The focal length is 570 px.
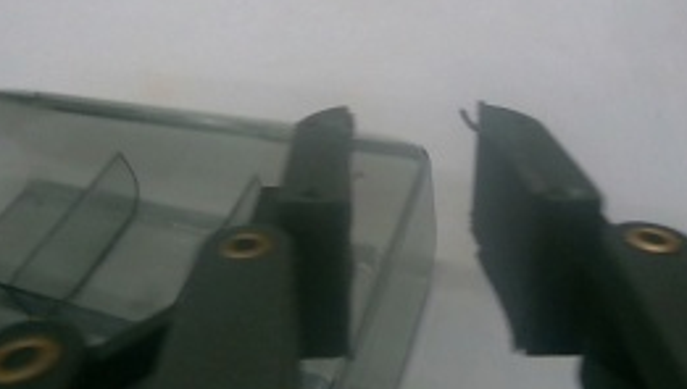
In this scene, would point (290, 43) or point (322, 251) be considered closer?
point (322, 251)

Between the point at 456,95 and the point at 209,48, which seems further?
the point at 209,48

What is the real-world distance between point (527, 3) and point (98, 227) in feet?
0.720

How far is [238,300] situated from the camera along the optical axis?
66 mm

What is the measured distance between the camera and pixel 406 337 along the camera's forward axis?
174mm

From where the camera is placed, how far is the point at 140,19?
33.8 centimetres

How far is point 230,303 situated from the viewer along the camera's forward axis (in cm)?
6.6

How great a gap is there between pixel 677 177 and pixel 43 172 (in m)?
0.253

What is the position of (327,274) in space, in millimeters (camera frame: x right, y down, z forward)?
(-2, 11, 83)

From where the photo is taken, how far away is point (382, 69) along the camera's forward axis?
26.2 cm

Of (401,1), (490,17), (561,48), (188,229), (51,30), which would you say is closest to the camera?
(188,229)

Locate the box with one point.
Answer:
[143, 127]

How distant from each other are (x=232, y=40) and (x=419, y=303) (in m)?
0.188

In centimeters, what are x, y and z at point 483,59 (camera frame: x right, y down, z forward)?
(6.3, -6.1, 25.2)

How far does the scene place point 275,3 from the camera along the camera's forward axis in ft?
1.055

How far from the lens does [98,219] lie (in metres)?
0.233

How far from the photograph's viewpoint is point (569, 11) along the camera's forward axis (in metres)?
0.262

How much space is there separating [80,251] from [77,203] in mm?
26
